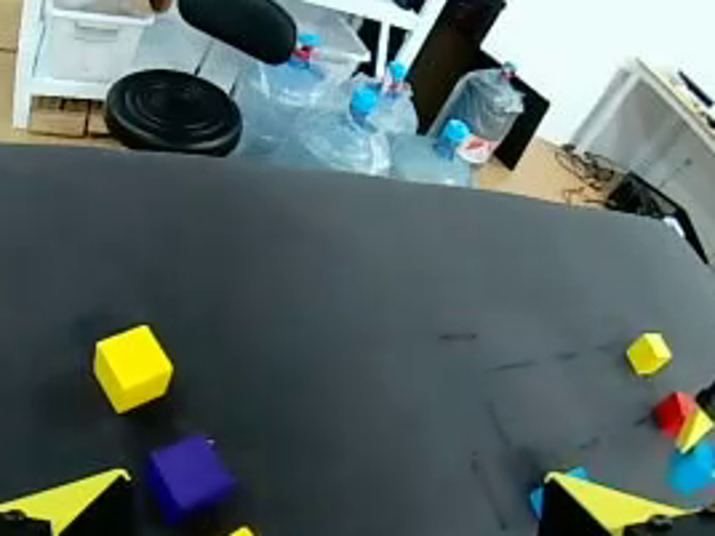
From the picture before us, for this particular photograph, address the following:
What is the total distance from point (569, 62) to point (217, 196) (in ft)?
8.871

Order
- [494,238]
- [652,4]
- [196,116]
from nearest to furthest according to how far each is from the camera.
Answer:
[494,238], [196,116], [652,4]

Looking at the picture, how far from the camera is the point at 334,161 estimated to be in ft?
4.325

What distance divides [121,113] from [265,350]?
92.6 centimetres

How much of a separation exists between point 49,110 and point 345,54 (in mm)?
931

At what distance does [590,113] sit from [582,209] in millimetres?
2565

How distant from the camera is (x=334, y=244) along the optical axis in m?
0.444

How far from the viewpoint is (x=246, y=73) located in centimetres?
135.0

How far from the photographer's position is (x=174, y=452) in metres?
0.244

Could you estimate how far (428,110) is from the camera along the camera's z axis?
6.869 feet

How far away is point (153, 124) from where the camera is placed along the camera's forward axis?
1.103 meters

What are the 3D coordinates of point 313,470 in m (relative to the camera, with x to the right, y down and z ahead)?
(-0.024, 0.114, 0.302)

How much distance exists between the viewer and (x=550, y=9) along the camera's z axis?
2359mm

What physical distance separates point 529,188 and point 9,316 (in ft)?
8.036

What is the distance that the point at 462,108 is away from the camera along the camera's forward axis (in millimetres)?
2194

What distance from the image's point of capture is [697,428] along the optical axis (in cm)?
36.9

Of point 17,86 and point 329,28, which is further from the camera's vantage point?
point 329,28

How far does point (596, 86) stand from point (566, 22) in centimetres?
49.0

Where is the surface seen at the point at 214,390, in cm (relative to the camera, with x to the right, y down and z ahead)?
(-8.2, 7.0, 31.0)

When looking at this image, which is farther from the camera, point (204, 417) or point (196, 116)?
point (196, 116)

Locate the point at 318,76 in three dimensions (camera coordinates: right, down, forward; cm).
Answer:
(-10.2, -52.1, 146.0)

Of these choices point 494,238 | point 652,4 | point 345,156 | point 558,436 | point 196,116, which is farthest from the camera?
point 652,4

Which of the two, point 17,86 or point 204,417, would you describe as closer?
point 204,417
